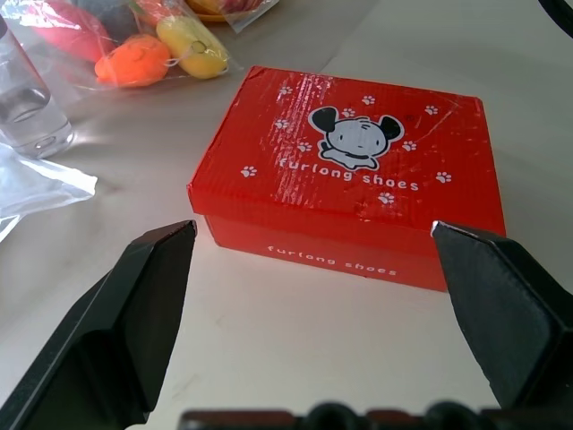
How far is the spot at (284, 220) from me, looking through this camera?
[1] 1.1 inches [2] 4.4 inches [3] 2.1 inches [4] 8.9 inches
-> 4
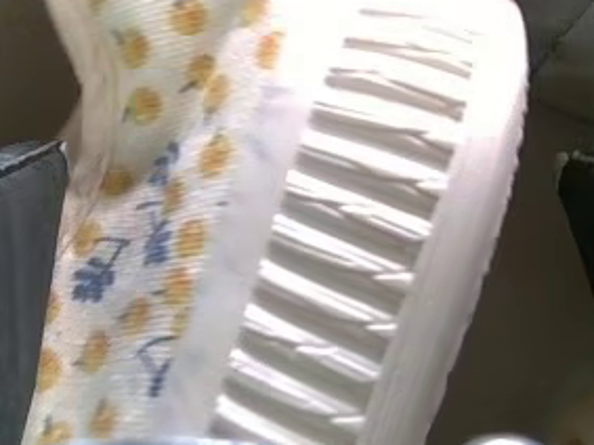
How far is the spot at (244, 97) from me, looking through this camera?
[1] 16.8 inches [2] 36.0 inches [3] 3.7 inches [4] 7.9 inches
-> 3
